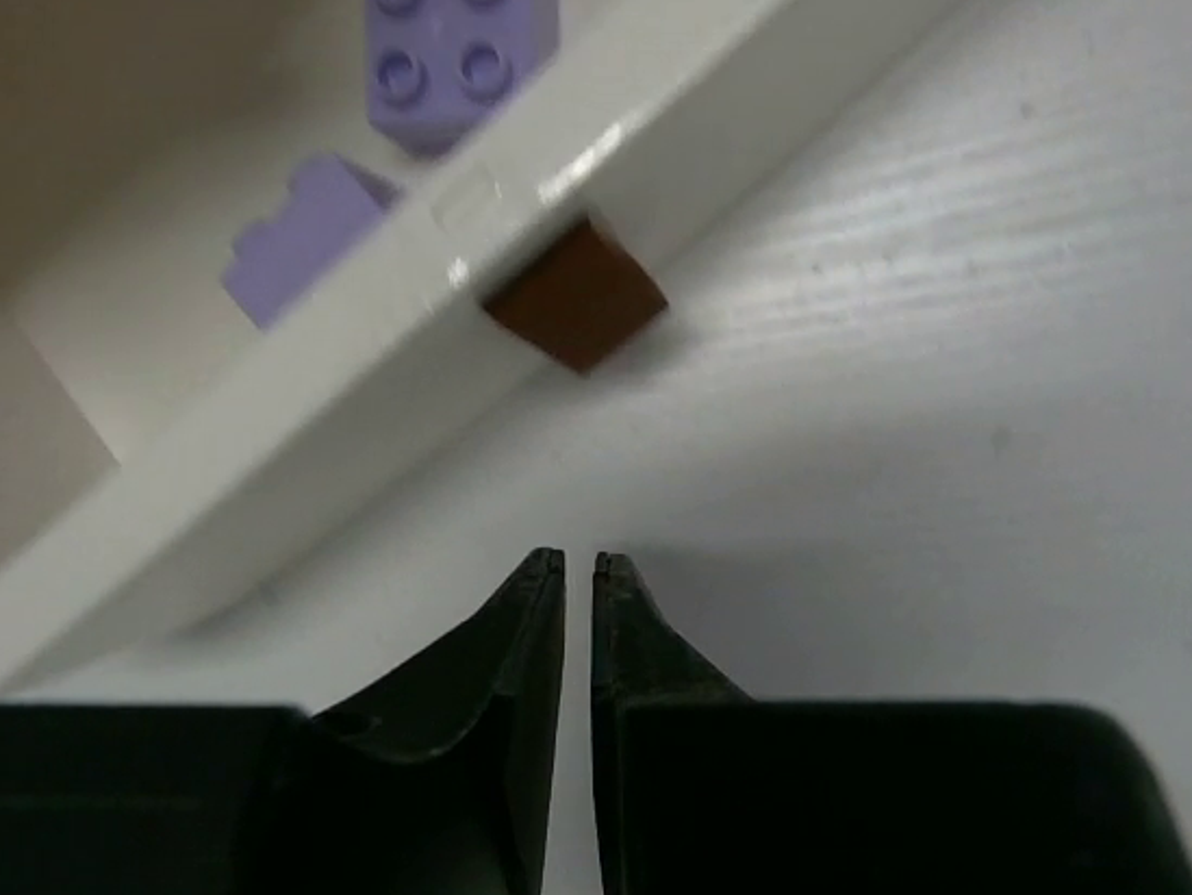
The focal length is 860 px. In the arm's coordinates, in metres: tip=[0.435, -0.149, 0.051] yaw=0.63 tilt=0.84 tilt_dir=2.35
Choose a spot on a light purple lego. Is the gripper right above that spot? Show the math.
Light purple lego: pixel (337, 200)
Where the gripper would land: (613, 542)
Error right in the picture ≈ -0.042 m
Error up in the picture ≈ 0.065 m
Picture right, in the arm's axes = (cos(yaw), sin(yaw)) = (cos(0.63), sin(0.63)) = (0.808, 0.589)
Picture up, in the arm's axes = (-sin(yaw), cos(yaw)) = (-0.589, 0.808)
Move = error right × picture right + error up × picture up = -0.042 × (0.808, 0.589) + 0.065 × (-0.589, 0.808) = (-0.072, 0.028) m
New position = tip + move = (0.435, -0.149) + (-0.072, 0.028) = (0.363, -0.121) m
Length of the move = √((-0.072)² + 0.028²) = 0.077 m
Lined up (within 0.02 m)? 0.077 ≥ 0.02, so no
